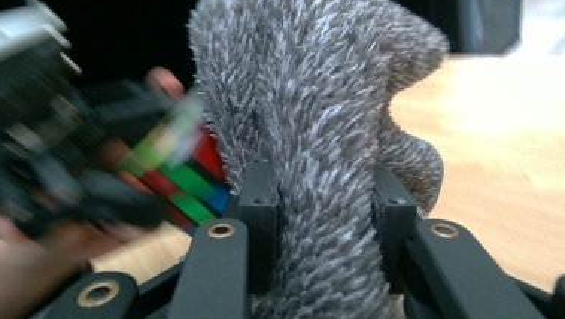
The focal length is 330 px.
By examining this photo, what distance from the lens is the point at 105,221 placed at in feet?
0.481

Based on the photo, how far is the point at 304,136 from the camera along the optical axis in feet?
0.262

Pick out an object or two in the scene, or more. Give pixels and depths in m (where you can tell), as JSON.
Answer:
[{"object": "grey fuzzy cloth", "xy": [322, 121], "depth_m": 0.079}, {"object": "cube", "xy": [184, 172]}]

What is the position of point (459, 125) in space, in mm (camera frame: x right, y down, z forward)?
(202, -38, 364)

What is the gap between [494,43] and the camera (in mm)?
1616

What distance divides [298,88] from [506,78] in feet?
1.449

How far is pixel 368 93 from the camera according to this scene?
0.081m

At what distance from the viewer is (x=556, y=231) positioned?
23.0cm

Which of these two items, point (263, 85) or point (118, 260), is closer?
point (263, 85)

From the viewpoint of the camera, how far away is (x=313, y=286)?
0.238ft

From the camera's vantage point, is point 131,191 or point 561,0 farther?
point 561,0

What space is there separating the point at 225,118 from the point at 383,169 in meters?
0.048

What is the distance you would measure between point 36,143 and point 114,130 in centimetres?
3.9

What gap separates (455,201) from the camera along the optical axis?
282 mm

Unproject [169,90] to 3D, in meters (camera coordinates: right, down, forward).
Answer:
(-0.075, -0.046, 0.216)

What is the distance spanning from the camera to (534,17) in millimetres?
1917

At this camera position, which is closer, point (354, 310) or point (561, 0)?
point (354, 310)

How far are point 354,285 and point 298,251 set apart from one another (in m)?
0.014
